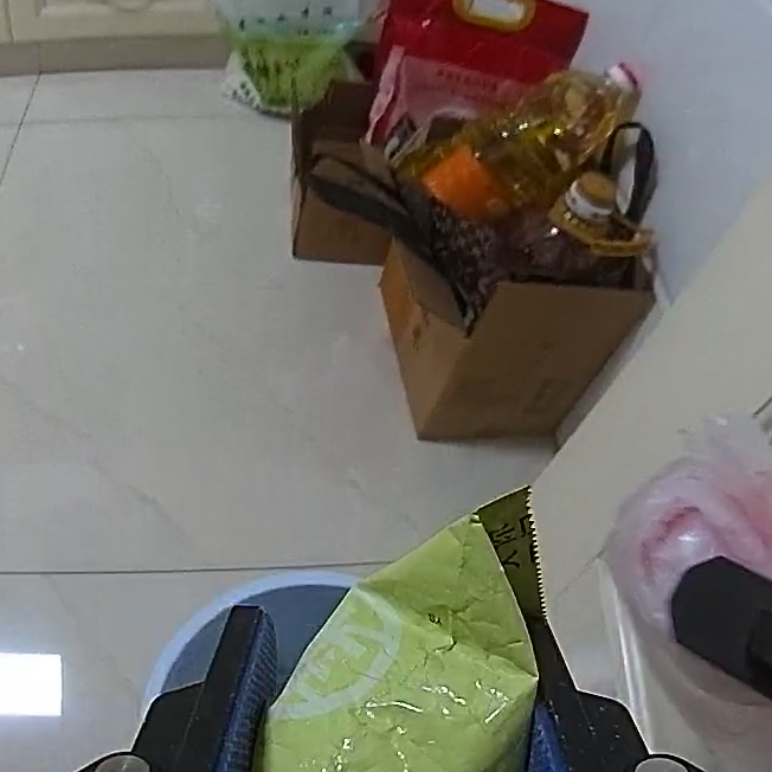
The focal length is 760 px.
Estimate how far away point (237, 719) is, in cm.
9.2
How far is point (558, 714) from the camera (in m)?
0.094
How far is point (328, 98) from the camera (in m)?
1.078
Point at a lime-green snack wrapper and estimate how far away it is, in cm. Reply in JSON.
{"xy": [391, 745], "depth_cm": 9.5}
